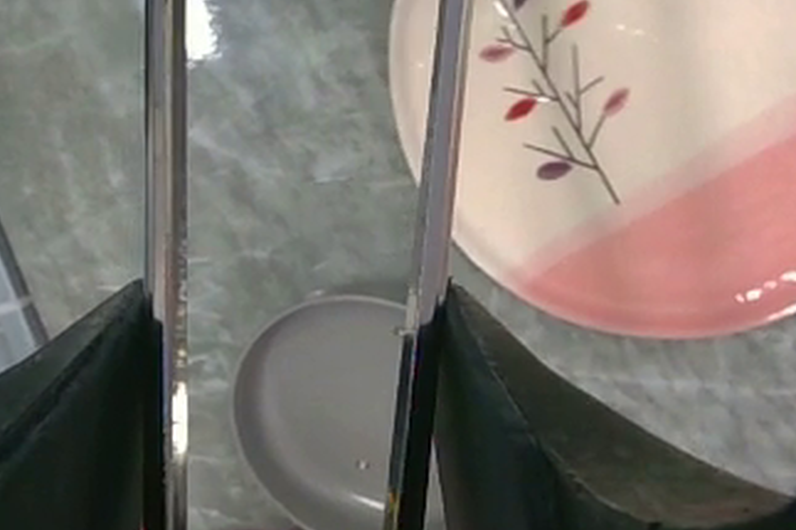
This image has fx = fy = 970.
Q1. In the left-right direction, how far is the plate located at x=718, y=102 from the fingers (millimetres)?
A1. 147 millimetres to the right

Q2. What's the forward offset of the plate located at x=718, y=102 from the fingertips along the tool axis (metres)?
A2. 0.171 metres

